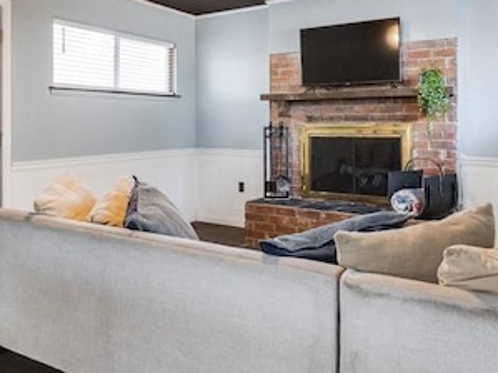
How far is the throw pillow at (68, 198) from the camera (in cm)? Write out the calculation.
Opposite edges: (33, 202), (96, 202)
Actual size ≈ 30.5 cm
Apparent size = 96 - 33 = 63 px
Focal length ≈ 470 px
Depth = focal length × actual size / apparent size = 470 × 30.5 / 63 = 227.5 cm
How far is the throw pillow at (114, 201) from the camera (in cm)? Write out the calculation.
Opposite edges: (131, 176), (118, 227)
Actual size ≈ 23.5 cm
Apparent size = √((131 - 118)² + (227 - 176)²) = 53 px
Depth = focal length × actual size / apparent size = 470 × 23.5 / 53 = 208.4 cm
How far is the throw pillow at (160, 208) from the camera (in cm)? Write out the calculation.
Opposite edges: (123, 225), (199, 237)
Actual size ≈ 31.9 cm
Apparent size = √((199 - 123)² + (237 - 225)²) = 77 px
Depth = focal length × actual size / apparent size = 470 × 31.9 / 77 = 194.7 cm
